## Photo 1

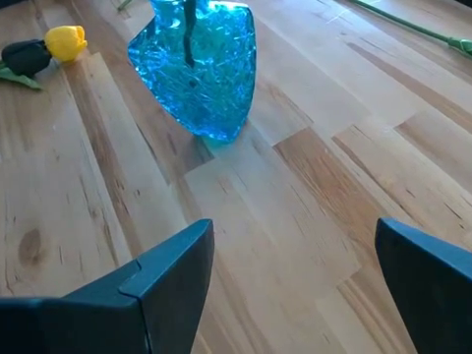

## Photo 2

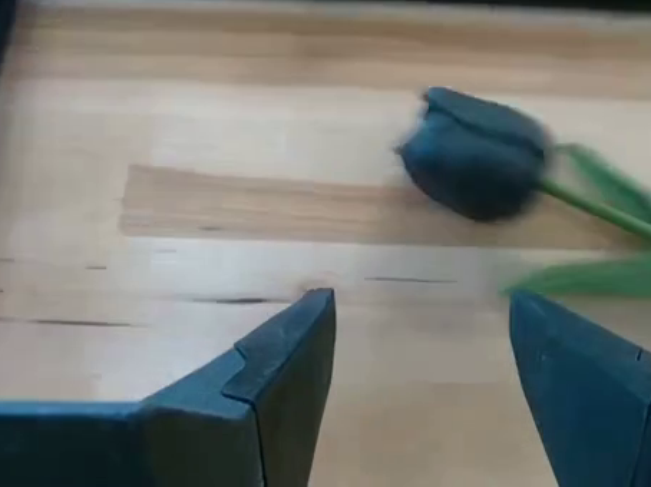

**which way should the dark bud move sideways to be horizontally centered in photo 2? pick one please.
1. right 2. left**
2.

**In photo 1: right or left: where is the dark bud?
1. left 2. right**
1.

